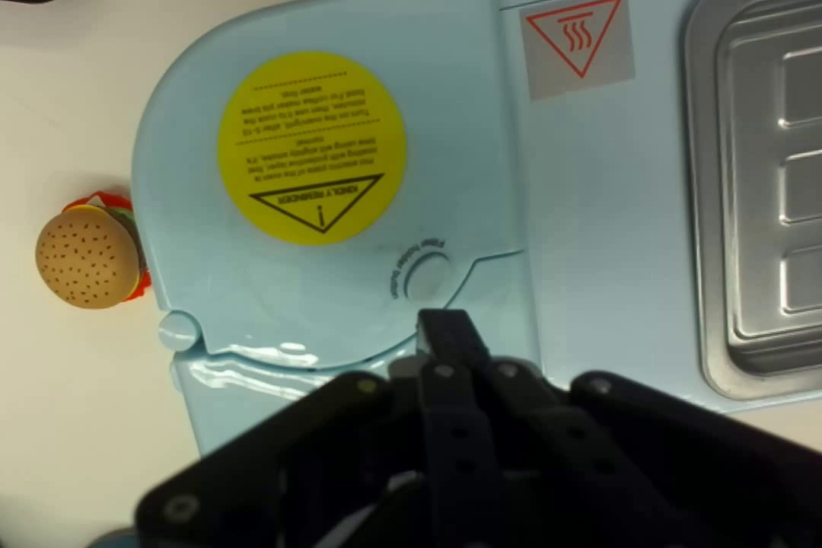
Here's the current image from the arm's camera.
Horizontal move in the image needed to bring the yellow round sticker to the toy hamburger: left.
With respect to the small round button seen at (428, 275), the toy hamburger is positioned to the left in the frame.
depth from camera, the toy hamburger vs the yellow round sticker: farther
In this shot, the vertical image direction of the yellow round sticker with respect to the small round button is up.
